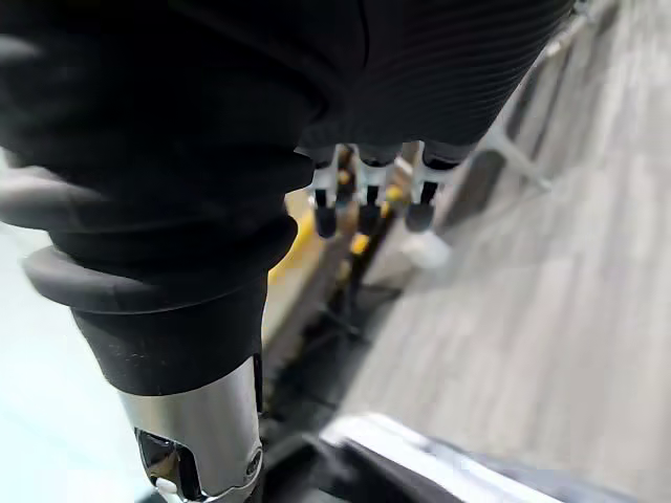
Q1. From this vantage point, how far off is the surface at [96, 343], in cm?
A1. That's 6.9 cm.

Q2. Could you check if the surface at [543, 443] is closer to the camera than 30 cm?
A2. No

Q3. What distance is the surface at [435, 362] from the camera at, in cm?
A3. The depth is 99.1 cm.

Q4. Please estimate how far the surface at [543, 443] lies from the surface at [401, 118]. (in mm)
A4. Roughly 772 mm.

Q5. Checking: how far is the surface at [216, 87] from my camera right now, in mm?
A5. I'd say 48 mm.

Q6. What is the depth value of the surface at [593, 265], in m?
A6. Looks like 0.748 m.

